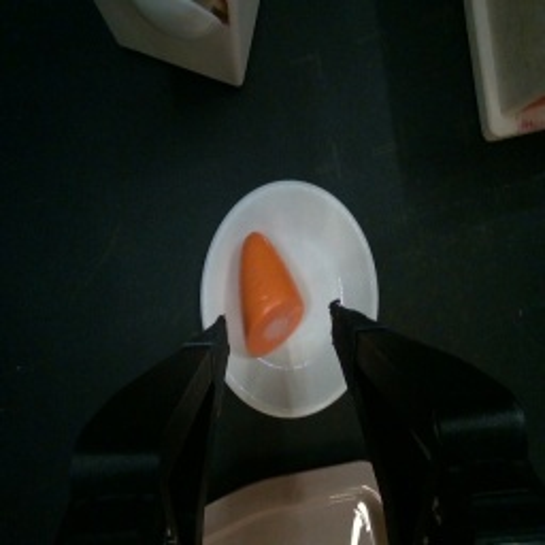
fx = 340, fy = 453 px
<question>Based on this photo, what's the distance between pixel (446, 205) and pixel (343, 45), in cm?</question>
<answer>The distance is about 11.1 centimeters.</answer>
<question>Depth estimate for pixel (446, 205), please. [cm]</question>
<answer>About 23.4 centimeters from the camera.</answer>
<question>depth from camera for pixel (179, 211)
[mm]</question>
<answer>Around 232 millimeters.</answer>
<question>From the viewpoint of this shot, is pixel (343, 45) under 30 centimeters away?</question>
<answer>yes</answer>
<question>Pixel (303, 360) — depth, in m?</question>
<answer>0.226 meters, roughly.</answer>
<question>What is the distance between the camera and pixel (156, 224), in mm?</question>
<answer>That's 232 millimeters.</answer>
